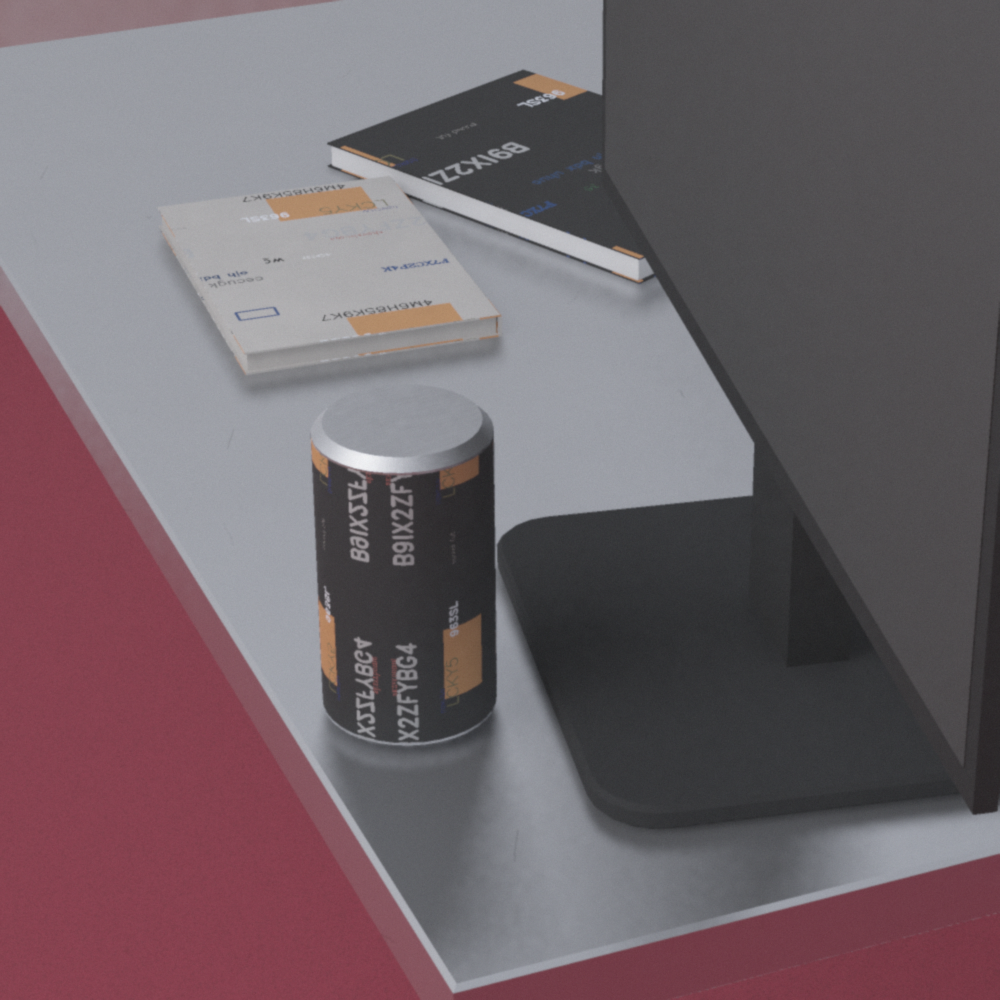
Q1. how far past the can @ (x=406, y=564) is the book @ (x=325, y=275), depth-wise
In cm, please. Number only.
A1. 39.0

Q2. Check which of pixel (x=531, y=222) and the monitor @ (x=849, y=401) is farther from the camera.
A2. pixel (x=531, y=222)

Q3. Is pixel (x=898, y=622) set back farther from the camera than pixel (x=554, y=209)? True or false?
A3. False

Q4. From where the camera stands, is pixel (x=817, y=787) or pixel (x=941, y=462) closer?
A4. pixel (x=941, y=462)

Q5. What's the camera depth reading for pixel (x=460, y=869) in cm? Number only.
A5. 103.2

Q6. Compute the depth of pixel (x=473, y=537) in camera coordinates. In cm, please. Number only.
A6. 106.5

